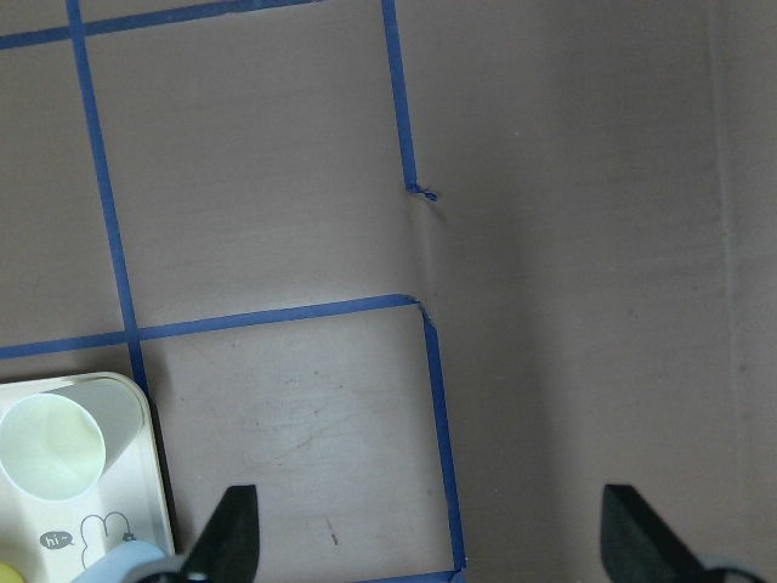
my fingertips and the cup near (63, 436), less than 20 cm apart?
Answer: no
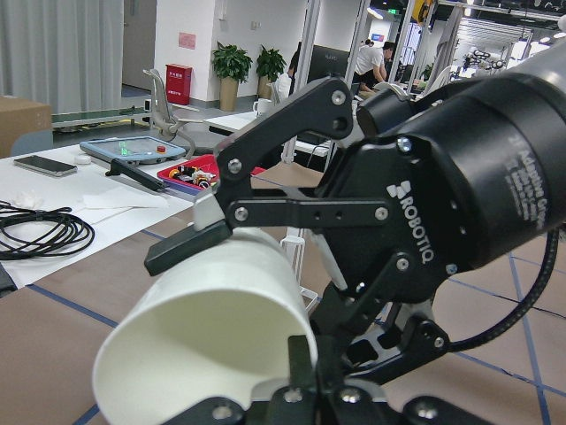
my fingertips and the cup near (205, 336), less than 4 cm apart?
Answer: no
